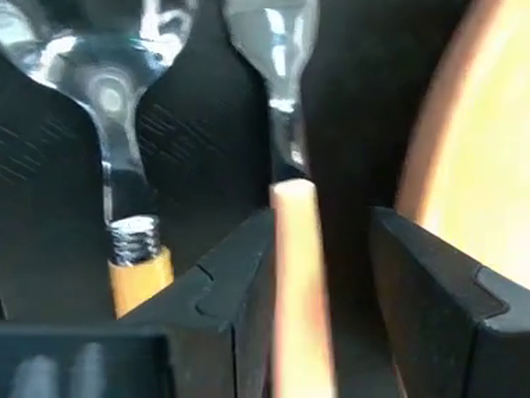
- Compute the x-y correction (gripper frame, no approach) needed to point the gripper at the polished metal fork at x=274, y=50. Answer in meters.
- The in-plane displacement from the gripper axis to the polished metal fork at x=274, y=50 amounts to 0.013 meters to the left and 0.041 meters up.
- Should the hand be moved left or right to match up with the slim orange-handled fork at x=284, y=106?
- That's left.
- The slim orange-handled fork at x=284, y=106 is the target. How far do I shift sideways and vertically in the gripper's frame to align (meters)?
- Go 0.011 meters to the left and 0.028 meters up.
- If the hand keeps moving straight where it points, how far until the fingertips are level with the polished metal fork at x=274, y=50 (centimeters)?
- About 1.1 centimeters along the axis.
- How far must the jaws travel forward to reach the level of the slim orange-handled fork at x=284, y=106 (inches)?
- Estimated 0.4 inches.
